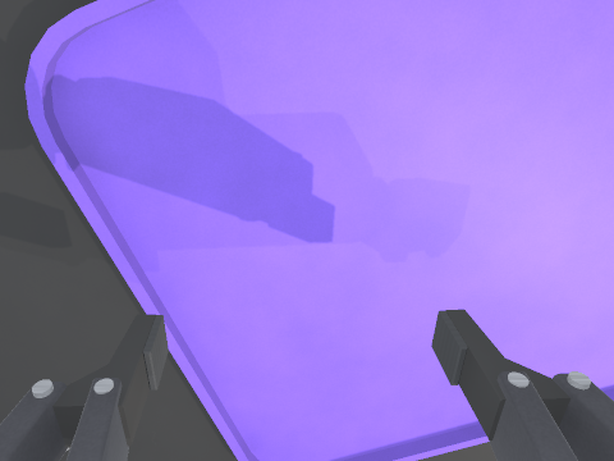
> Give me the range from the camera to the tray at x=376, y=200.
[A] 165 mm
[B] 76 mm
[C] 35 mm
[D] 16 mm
[A]
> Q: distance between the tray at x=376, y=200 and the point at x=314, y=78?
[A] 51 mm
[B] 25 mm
[A]
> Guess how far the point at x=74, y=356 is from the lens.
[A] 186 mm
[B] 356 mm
[A]
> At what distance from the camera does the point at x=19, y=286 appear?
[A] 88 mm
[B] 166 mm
[B]
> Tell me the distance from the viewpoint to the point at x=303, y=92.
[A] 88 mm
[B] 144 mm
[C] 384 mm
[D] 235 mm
[B]
